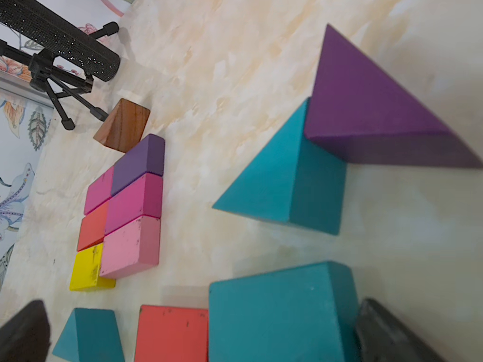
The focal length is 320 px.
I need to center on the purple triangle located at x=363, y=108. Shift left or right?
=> right
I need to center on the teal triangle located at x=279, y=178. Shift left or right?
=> right
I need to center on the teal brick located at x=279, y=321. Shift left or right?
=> right
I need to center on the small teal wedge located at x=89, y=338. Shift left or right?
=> left
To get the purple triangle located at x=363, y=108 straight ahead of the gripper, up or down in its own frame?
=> up
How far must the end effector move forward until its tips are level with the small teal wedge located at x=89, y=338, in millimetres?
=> approximately 66 mm
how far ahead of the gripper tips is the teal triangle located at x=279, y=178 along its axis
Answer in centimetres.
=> approximately 3.1 cm
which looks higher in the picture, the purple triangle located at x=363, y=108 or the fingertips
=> the purple triangle located at x=363, y=108
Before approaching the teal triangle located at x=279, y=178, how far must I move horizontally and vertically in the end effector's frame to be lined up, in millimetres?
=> right by 26 mm and up by 28 mm
